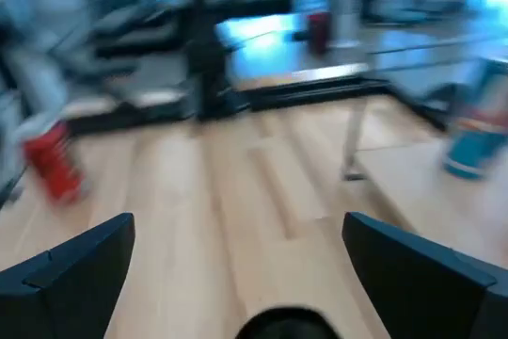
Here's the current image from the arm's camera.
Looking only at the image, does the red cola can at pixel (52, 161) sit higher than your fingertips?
Yes.
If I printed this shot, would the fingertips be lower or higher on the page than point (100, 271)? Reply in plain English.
In the shot, the fingertips appear higher than point (100, 271).
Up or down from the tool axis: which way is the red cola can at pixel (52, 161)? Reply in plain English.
In the gripper frame, the vertical direction toward the red cola can at pixel (52, 161) is down.
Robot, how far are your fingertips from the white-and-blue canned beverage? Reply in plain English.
Right now, the white-and-blue canned beverage is 343 mm from the gripper tips.
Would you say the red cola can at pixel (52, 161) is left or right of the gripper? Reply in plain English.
In the photo, the red cola can at pixel (52, 161) is found to the left of the gripper.
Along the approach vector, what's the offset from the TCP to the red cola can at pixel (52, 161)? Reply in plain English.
Moving straight along its axis, the tool tip reaches the level of the red cola can at pixel (52, 161) after 287 mm.
